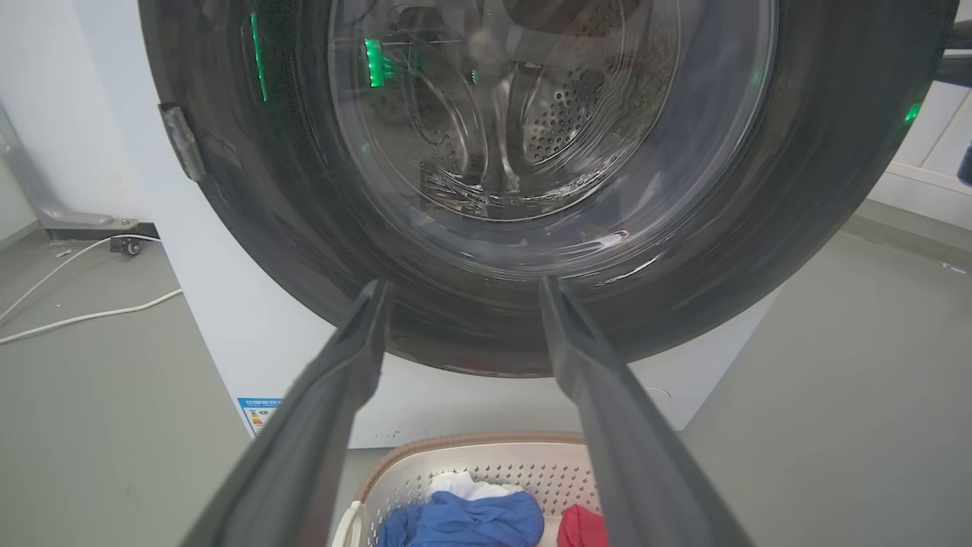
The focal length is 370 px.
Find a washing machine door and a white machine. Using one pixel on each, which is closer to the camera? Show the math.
Washing machine door: at (759, 251), depth ≈ 30.0 cm
White machine: at (228, 319), depth ≈ 35.6 cm
Comparison: 30.0 < 35.6
Answer: washing machine door
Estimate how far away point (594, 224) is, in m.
0.359
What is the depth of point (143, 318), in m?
0.714
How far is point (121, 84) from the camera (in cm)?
23.5
